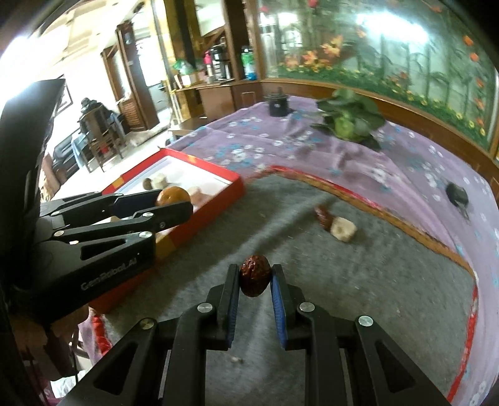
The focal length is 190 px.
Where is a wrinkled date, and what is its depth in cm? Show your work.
Position in the image: (255, 279)
Edges: (255, 254), (255, 297)
Size in pixels = 297 − 254 = 43 px
True size ≈ 2.7 cm
Distance = focal length × true size ÷ size in pixels = 190 × 2.7 ÷ 43 = 11.9 cm
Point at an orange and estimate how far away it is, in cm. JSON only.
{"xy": [172, 195], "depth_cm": 15.4}
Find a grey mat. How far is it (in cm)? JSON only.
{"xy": [390, 281], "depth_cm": 16.3}
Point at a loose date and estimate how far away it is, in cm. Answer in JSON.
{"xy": [324, 215], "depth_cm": 21.8}
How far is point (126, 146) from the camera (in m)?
2.792
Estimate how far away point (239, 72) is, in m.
1.280
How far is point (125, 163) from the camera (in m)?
2.272
